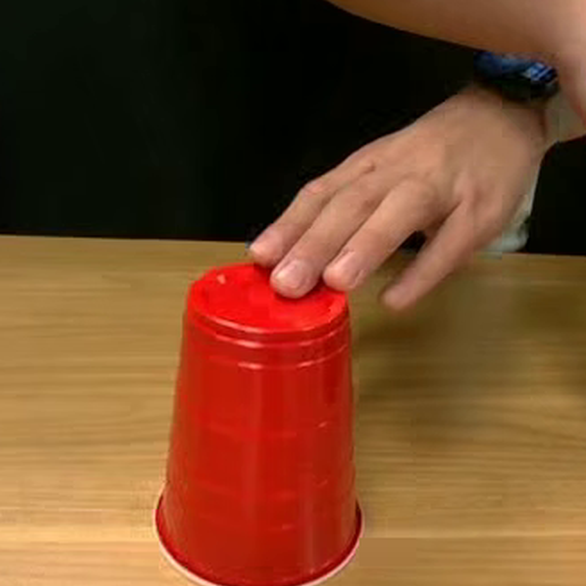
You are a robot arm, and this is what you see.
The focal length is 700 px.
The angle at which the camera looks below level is 25°.
